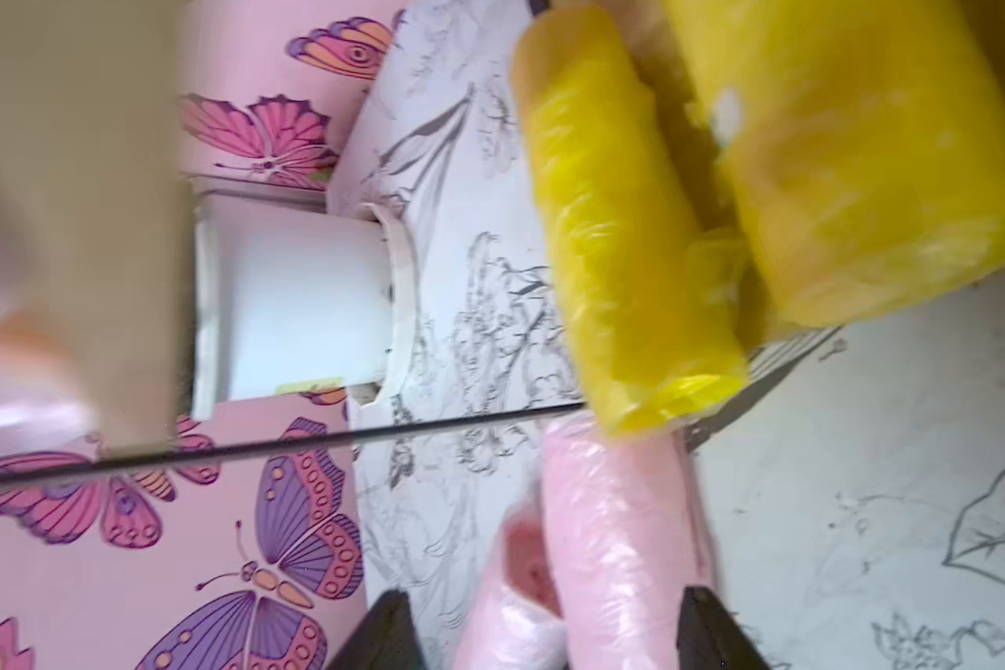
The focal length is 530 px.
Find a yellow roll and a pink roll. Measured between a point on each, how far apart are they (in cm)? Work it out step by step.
Yellow roll: at (642, 275), depth ≈ 15.4 cm
Pink roll: at (627, 535), depth ≈ 18.1 cm
Gap in the image plane ≈ 8.0 cm
Depth gap = 18.1 − 15.4 = 2.7 cm
Total distance = √(gap in the image plane² + depth gap²) = √(8.0² + 2.7²) = 8.4 cm
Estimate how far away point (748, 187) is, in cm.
12.7
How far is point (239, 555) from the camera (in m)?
0.54
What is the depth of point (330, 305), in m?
0.39
